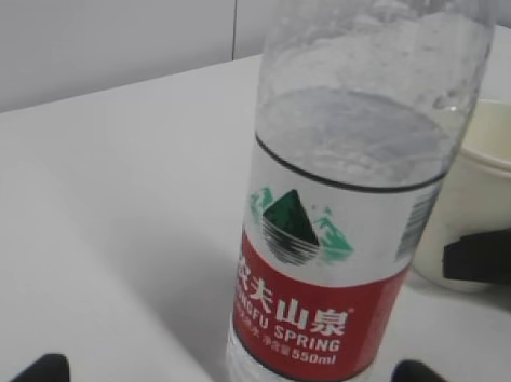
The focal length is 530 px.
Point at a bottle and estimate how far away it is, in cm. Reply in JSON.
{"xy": [370, 85], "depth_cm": 13.6}
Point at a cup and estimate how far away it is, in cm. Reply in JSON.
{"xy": [503, 182], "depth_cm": 25.6}
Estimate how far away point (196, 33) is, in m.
0.518
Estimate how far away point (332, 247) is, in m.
0.155
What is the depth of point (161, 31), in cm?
49.4
